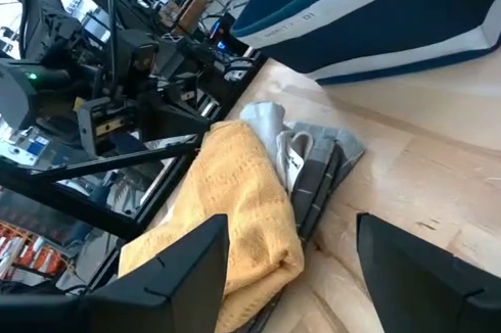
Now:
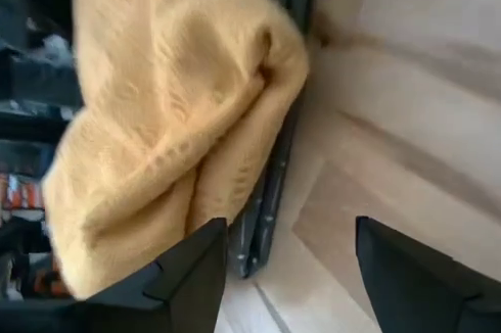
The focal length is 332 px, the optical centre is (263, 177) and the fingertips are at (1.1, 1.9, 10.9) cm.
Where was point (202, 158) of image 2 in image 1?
[233, 291]
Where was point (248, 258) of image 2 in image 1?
out of view
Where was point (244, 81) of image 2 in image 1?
[270, 263]
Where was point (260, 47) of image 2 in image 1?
[282, 255]
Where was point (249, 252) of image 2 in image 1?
out of view
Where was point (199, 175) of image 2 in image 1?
[227, 298]
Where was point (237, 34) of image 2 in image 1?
[273, 245]
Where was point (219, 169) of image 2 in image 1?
[239, 299]
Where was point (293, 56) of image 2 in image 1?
[297, 262]
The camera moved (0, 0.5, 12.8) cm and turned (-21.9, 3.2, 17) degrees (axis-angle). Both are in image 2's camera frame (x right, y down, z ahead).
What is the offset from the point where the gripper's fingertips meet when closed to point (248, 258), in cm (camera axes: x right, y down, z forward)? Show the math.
Same point in image 1: out of view, so can't triangulate
Estimated depth ≈ 19.3 cm
Right of the camera = (x - centre x) × depth / focal length = (248 - 263) × 19.3 / 332 = -0.9 cm
Down from the camera = (y - centre y) × depth / focal length = (258 - 177) × 19.3 / 332 = 4.7 cm
Offset = (right, down, depth) - fingertips = (-0.9, 4.7, 19.3) - (1.1, 1.9, 10.9) = (-2.0, 2.8, 8.4) cm
Between the fingers? no
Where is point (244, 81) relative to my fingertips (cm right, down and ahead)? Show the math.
Same point in image 1: (270, 263)
Lens distortion: small
Corrected for the turn = (270, 263) rotated by (21.9, -3.2, -17) degrees = (257, 133)
Disparity in y = 133 - 81 = 52 px
Pixels from centre = 133 - 177 = -44 px
Depth = (focal length × move down - pixels from centre × move ahead) / disparity = (332 × 0.5 - (-44) × 12.8) / 52 = (166 - (-563.2)) / 52 = 729.2 / 52 = 14.0 cm
Right of the camera = (x - centre x) × depth / focal length = (244 - 263) × 14.0 / 332 = -0.8 cm
Down from the camera = (y - centre y) × depth / focal length = (81 - 177) × 14.0 / 332 = -4.0 cm
Offset = (right, down, depth) - fingertips = (-0.8, -4.0, 14.0) - (1.1, 1.9, 10.9) = (-1.9, -5.9, 3.1) cm
Between the fingers? no
